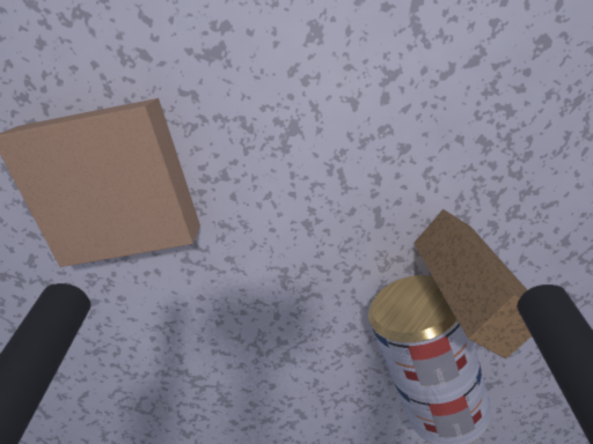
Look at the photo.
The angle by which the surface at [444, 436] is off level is 19 deg.
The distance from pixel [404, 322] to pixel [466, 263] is 6.0 cm.
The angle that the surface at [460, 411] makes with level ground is 10 deg.
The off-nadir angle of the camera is 27 deg.
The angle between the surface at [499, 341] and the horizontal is 0 deg.
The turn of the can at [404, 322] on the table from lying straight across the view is 69 deg.
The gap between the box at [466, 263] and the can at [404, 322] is 0.5 cm.
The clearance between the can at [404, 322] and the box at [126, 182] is 13.4 cm.
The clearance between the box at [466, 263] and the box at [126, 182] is 15.6 cm.
